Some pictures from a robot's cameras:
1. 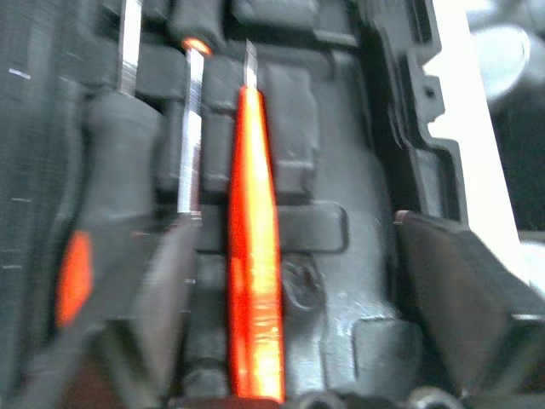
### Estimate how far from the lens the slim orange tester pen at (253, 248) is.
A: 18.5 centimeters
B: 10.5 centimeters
B

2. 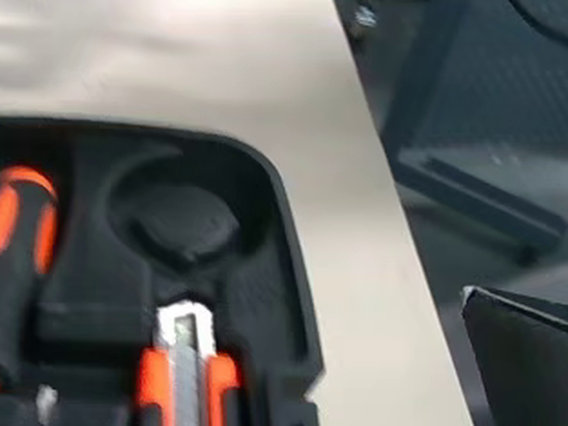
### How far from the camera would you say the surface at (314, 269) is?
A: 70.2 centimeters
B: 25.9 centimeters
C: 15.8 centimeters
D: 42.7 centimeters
B

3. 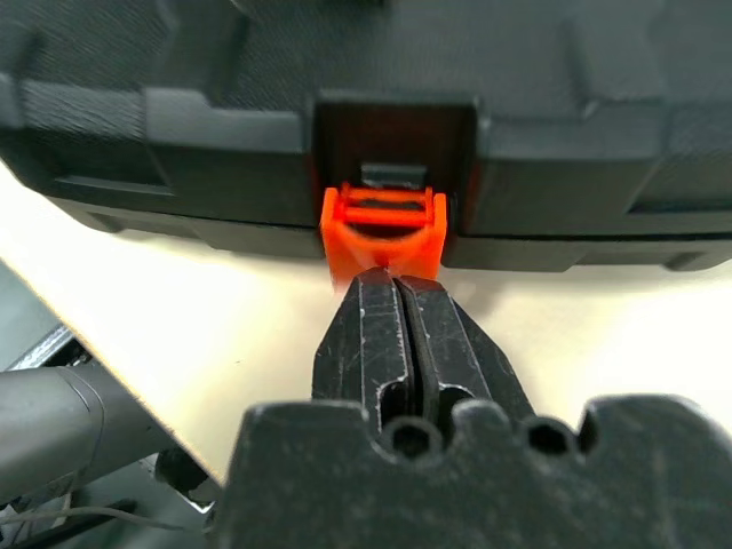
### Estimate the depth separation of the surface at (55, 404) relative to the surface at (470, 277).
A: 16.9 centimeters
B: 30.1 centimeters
A

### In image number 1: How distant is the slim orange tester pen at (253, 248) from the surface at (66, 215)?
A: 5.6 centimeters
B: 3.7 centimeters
A

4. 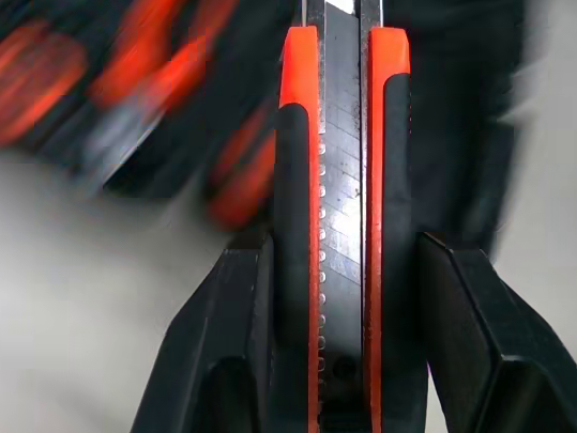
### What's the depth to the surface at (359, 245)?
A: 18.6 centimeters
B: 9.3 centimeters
B

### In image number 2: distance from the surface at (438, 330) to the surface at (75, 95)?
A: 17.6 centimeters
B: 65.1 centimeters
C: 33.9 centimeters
A

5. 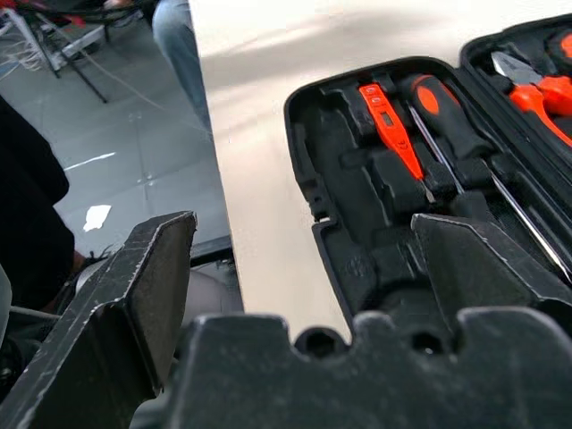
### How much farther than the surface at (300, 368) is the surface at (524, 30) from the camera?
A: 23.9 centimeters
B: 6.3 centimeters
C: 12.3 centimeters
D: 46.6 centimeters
A

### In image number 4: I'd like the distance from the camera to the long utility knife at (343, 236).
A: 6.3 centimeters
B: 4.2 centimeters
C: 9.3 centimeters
C

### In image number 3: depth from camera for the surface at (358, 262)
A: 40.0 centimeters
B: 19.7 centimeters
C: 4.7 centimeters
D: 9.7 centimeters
D

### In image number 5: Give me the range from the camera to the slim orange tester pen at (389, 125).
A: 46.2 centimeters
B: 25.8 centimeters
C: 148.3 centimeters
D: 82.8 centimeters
B

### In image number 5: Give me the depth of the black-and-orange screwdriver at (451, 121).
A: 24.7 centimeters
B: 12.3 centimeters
A

